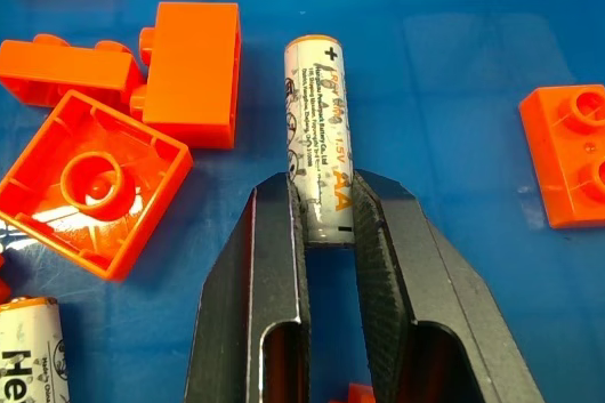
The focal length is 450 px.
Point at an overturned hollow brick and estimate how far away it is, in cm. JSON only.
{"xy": [86, 180], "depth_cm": 10.5}
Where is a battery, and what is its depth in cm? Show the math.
Pixel: (320, 152)
Edges: (287, 143), (349, 138)
Span in the image = √((349 − 287)² + (143 − 138)²) = 62 px
True span ≈ 1.4 cm
Depth = focal length × true span / span in the image = 450 × 1.4 / 62 = 10.2 cm
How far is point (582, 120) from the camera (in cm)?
10.3
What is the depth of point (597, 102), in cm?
10.7
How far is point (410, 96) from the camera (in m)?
0.12
